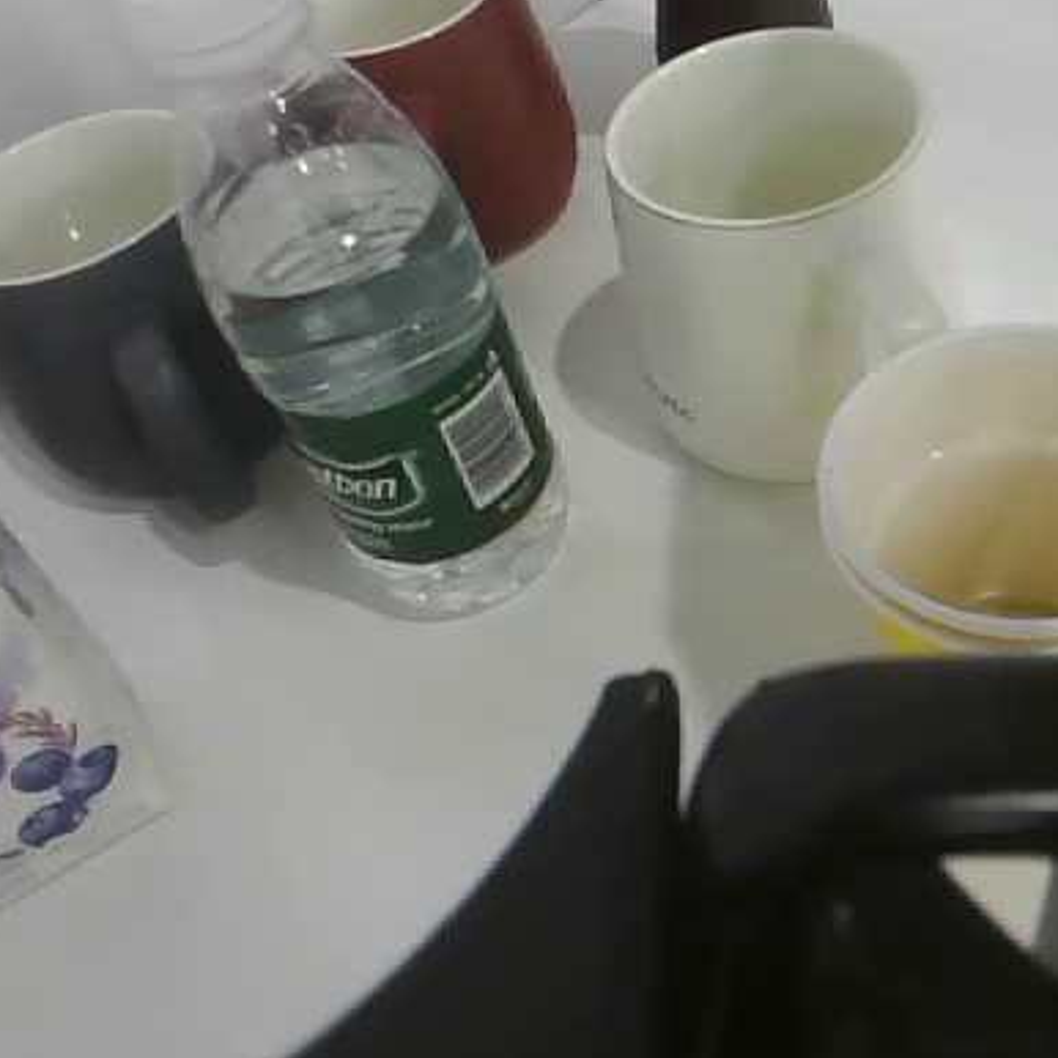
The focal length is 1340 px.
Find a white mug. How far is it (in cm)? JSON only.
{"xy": [763, 245], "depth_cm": 30.3}
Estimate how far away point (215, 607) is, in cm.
36.6
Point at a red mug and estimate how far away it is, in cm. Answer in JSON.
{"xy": [448, 64], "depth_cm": 40.2}
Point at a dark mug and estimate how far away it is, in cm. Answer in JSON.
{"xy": [80, 308], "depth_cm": 34.0}
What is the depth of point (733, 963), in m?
0.085
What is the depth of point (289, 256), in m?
0.273
